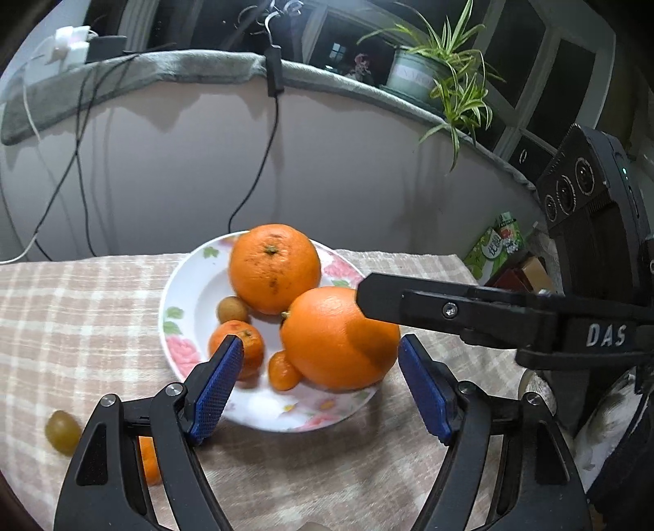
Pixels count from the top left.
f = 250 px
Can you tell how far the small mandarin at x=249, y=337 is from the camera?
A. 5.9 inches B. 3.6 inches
A
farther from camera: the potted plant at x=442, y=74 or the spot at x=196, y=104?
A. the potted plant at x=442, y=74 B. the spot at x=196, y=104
A
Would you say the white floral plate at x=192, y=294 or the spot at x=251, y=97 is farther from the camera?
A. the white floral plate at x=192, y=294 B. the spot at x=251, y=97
B
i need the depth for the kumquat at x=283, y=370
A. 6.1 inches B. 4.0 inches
A
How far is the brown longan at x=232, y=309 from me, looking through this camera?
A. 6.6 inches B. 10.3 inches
A
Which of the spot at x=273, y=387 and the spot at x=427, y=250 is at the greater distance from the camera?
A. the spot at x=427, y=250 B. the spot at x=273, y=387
A
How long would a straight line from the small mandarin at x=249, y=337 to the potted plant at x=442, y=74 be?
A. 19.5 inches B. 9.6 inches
A
